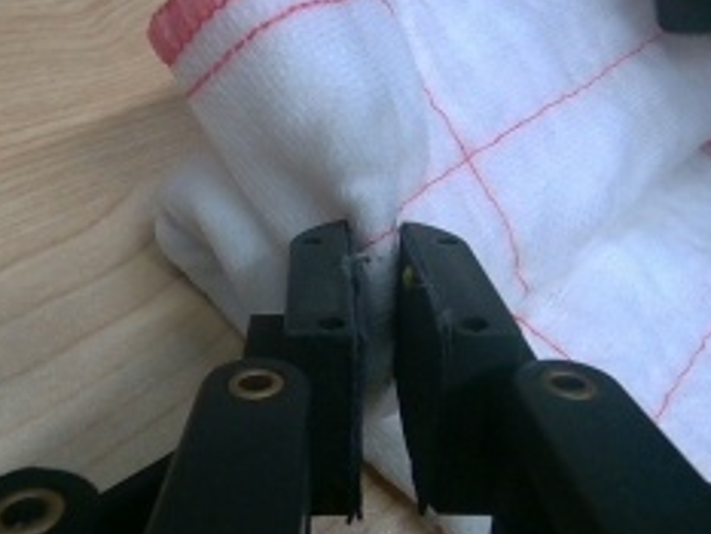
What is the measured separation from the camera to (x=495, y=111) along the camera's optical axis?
0.387 feet

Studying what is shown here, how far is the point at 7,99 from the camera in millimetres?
130

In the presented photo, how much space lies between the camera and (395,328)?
0.095m

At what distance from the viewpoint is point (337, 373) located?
0.244 ft

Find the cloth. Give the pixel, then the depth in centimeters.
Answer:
(520, 93), 12.4 centimeters

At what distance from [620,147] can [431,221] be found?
2.20 inches

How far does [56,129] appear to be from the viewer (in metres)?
0.130

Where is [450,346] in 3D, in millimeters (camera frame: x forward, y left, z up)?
(75, -10, -9)

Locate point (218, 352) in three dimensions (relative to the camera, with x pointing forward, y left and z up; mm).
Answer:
(117, 25, -15)

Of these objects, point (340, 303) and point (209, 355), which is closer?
point (340, 303)

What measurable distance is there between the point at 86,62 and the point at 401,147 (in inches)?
3.20

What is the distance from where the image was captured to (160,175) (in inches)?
5.17

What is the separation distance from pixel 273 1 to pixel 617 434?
0.229ft

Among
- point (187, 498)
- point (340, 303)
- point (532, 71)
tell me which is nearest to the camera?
point (187, 498)

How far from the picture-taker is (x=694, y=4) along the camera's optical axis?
142mm

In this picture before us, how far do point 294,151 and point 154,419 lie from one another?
0.166ft

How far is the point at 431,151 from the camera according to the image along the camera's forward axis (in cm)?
10.6

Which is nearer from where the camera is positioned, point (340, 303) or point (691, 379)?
point (340, 303)
